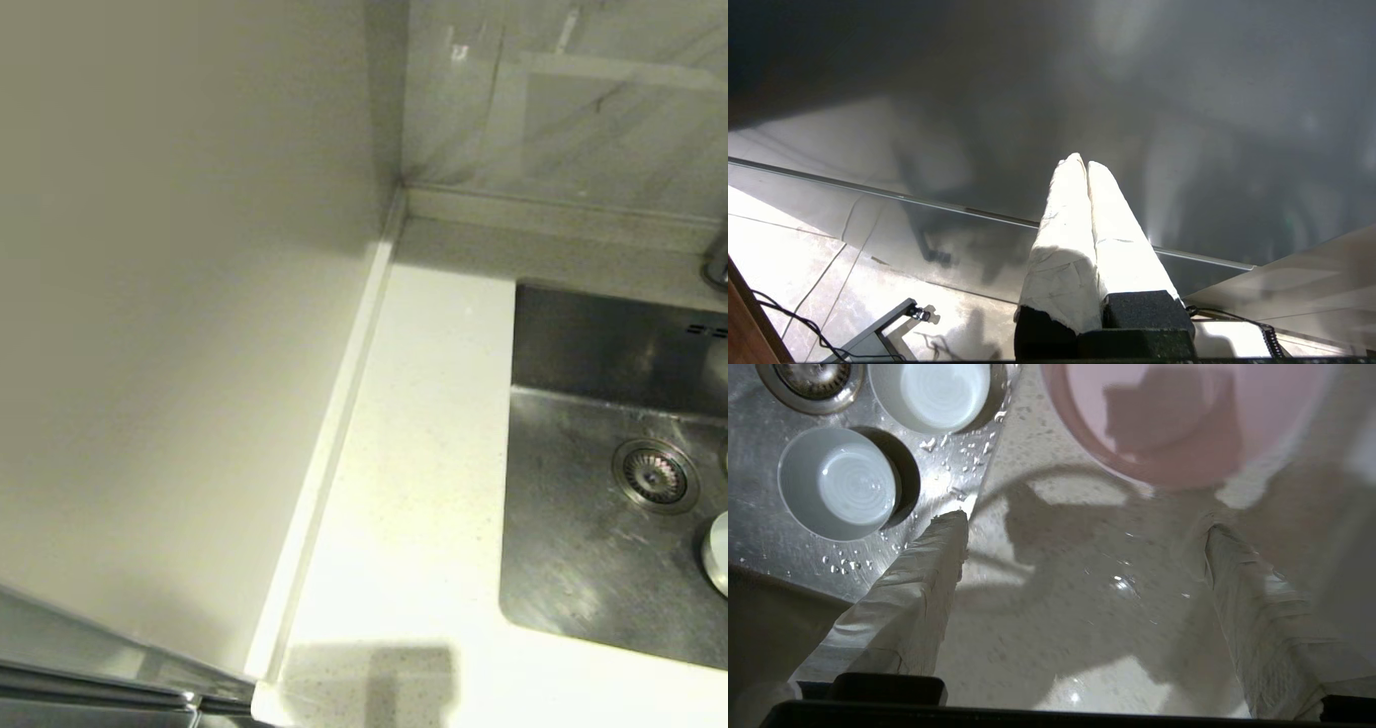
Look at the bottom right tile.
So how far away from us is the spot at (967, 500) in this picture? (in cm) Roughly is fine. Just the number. 40
